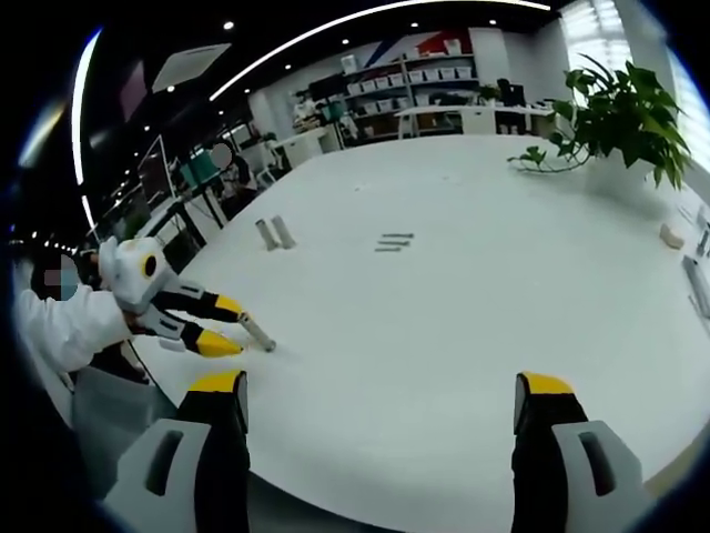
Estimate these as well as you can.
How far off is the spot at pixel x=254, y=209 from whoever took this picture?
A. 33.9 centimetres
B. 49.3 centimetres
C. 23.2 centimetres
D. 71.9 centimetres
D.
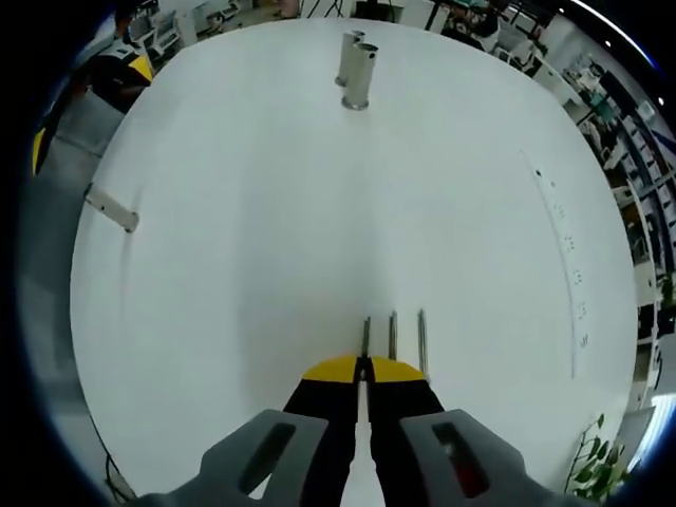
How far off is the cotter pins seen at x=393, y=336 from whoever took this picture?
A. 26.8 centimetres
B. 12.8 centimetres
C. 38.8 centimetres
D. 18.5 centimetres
B.
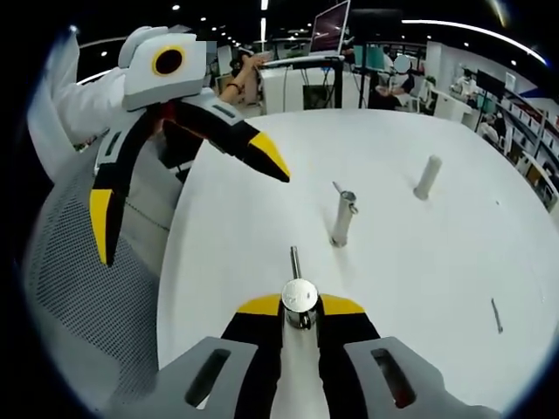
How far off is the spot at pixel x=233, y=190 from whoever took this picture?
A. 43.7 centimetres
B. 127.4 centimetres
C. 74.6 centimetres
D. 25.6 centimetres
D.
